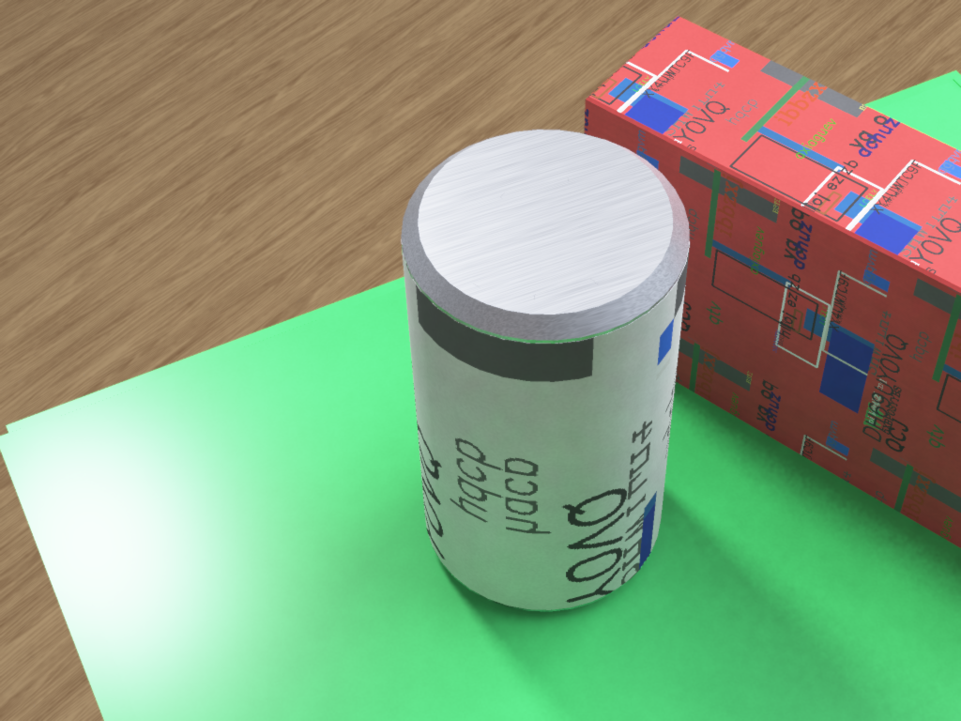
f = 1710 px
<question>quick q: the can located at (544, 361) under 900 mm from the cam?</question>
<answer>Yep</answer>
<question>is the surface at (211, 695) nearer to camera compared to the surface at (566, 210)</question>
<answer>Nope</answer>
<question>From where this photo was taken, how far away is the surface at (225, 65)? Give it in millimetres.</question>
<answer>About 2528 mm</answer>
